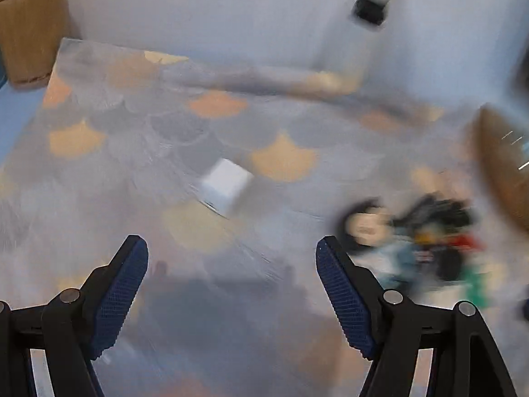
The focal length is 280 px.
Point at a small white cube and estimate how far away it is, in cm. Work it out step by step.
Position in the image: (226, 186)
Edge pixels: (207, 208), (236, 164)
Span in pixels = √((236 − 207)² + (208 − 164)²) = 53 px
Real span ≈ 3.9 cm
Distance = focal length × real span ÷ span in pixels = 280 × 3.9 ÷ 53 = 20.6 cm
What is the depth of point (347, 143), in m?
0.26
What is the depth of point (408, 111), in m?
0.32
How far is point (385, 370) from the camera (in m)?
0.04
